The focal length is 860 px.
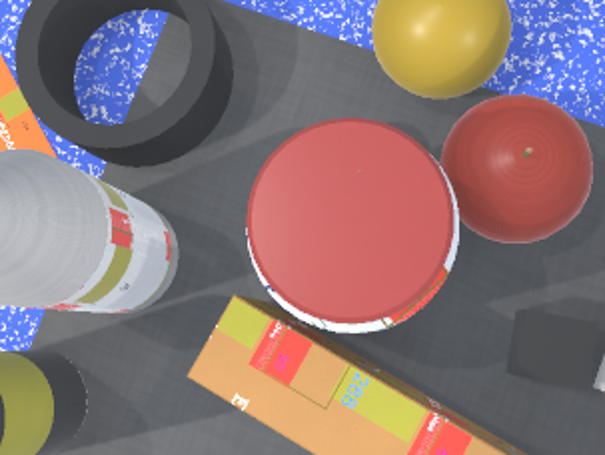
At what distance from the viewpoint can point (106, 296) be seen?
0.367 m

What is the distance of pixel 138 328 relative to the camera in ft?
1.443

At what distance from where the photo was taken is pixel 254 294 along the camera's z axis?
0.436 meters

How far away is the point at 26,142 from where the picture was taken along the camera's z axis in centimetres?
45.9

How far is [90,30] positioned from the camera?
45.8 centimetres
